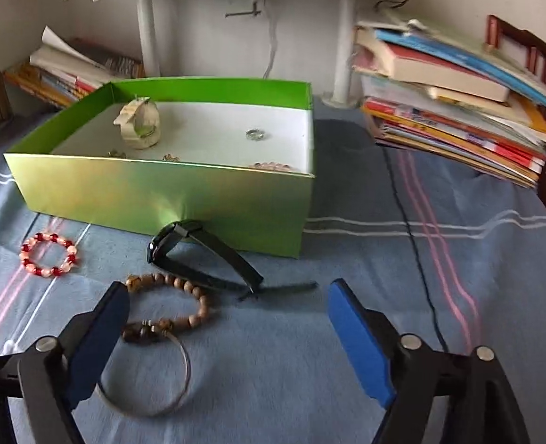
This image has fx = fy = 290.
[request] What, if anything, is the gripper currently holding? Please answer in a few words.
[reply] Nothing; the gripper is empty.
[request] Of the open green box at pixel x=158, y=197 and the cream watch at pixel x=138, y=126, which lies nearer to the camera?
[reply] Going with the open green box.
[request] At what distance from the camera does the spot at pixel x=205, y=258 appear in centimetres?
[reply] Close to 21 cm.
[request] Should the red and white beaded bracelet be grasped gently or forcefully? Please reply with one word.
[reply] Gently
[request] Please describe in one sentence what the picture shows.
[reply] An open gripper with blue finger pads faces a table covered in dark blue cloth, on which bracelets and other small accessories lie beside an open green box, with stacks of books and papers in the background.
